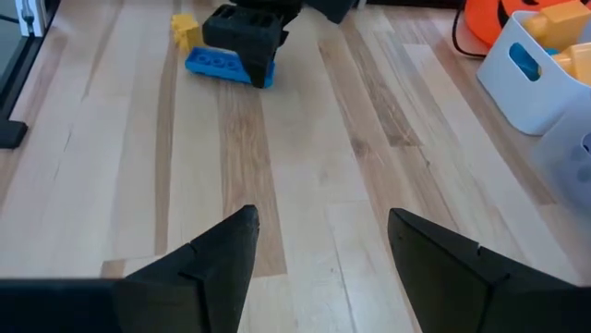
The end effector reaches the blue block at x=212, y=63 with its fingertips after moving 10 centimetres to the left, 5 centimetres up and 25 centimetres forward.
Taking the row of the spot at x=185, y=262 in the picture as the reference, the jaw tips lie above it.
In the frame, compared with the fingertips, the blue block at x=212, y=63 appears higher.
